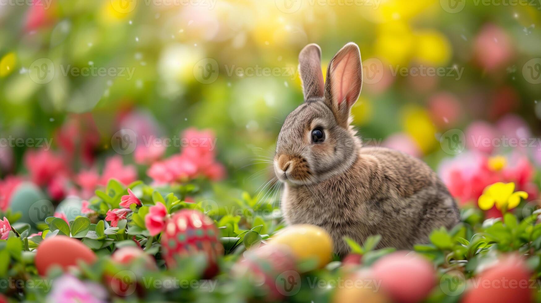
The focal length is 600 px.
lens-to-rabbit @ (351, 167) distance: 594 millimetres
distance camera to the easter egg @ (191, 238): 477 millimetres
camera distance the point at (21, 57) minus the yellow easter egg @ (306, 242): 432 millimetres
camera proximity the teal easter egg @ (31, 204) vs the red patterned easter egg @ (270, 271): the red patterned easter egg
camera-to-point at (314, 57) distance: 642 millimetres
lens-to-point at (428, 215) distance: 587 millimetres
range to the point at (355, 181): 583 millimetres
